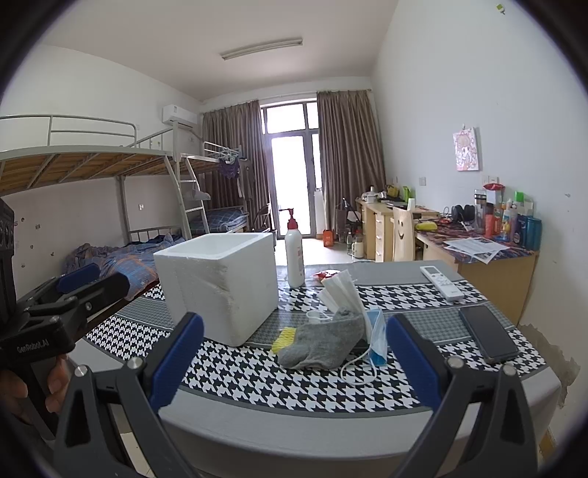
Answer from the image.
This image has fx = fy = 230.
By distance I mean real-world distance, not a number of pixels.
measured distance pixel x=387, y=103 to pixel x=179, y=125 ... 3.52 meters
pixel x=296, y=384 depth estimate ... 0.27 meters
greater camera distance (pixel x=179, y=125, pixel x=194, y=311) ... Pixel x=179, y=125
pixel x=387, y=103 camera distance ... 2.68 meters
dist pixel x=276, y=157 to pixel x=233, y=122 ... 1.12 meters
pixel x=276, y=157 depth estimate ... 4.02 meters
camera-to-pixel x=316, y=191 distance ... 4.07 meters
